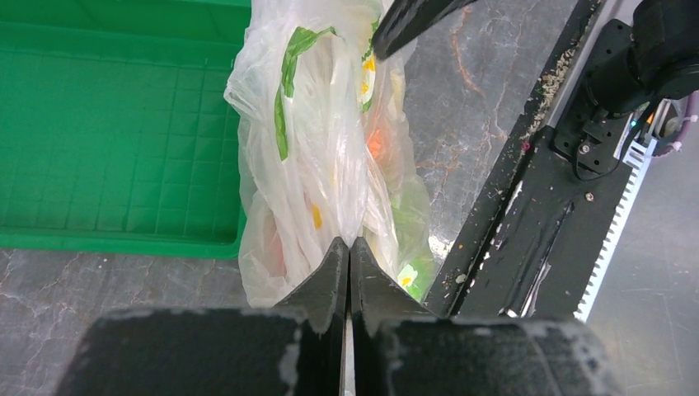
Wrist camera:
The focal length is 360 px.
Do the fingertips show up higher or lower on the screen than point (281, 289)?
Higher.
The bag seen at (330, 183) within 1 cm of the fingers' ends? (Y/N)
N.
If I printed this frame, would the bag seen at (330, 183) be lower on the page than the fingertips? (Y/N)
N.
